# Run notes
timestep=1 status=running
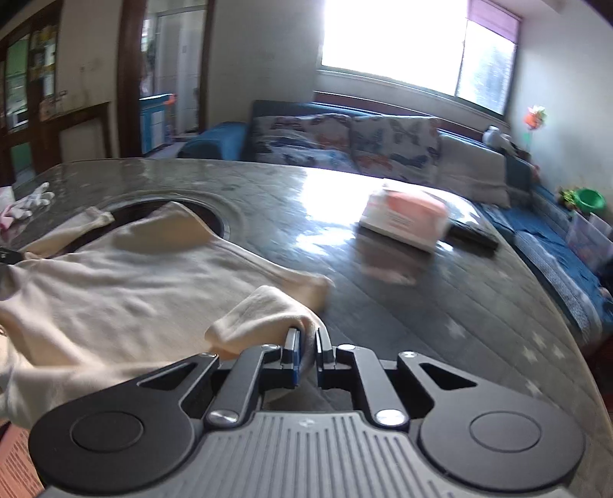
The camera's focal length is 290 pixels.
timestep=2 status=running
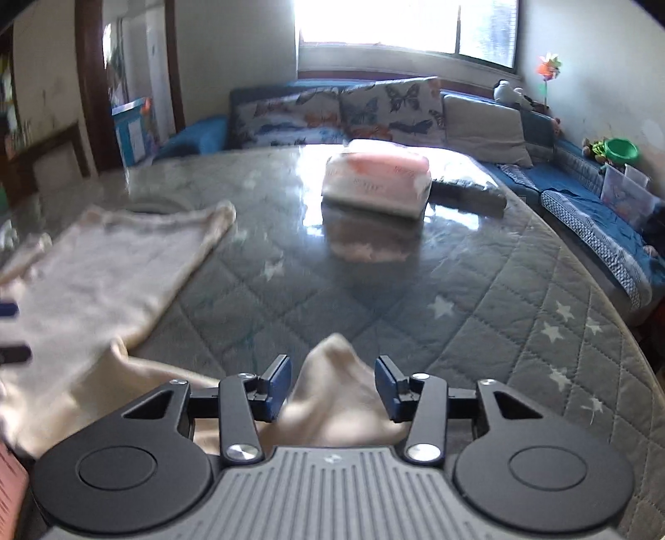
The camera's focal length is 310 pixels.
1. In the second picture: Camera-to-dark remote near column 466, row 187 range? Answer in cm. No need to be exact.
38 centimeters
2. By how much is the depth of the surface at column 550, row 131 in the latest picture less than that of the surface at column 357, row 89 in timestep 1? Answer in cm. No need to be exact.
51 centimeters
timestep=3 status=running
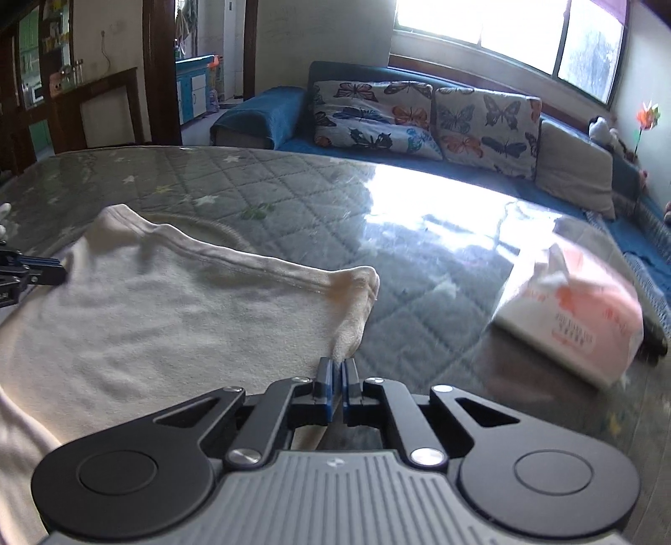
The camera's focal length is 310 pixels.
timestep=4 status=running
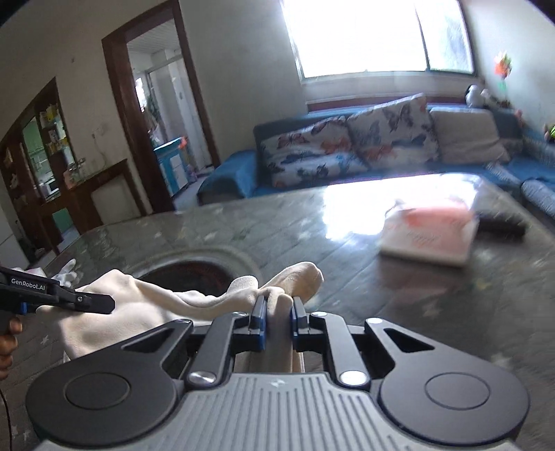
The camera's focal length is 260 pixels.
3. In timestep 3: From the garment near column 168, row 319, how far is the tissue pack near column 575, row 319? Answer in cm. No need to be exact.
27 centimeters
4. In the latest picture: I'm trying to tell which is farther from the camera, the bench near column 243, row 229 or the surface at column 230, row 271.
the bench near column 243, row 229
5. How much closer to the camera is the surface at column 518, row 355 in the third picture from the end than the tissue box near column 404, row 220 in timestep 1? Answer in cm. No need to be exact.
17 centimeters
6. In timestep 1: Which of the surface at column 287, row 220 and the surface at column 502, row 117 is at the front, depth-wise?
the surface at column 287, row 220
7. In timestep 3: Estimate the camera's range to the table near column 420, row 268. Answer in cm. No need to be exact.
25 centimeters
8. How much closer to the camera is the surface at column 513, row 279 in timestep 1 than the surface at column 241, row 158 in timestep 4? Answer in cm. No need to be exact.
126 centimeters
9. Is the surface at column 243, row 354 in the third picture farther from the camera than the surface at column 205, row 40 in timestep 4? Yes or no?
no
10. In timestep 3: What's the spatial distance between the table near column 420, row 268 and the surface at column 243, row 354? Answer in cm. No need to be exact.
15 centimeters
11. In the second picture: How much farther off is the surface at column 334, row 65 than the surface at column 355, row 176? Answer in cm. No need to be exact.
168 centimeters
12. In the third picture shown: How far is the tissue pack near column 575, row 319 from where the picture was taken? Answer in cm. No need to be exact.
17 centimeters
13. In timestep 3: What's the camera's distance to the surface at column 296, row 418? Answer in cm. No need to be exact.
9 centimeters
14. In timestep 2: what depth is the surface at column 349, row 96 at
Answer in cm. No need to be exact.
155 centimeters
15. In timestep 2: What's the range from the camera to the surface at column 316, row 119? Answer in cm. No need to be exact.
156 centimeters
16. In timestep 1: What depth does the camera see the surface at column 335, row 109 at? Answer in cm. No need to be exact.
170 centimeters
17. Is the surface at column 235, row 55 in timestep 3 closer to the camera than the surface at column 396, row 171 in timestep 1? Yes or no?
no
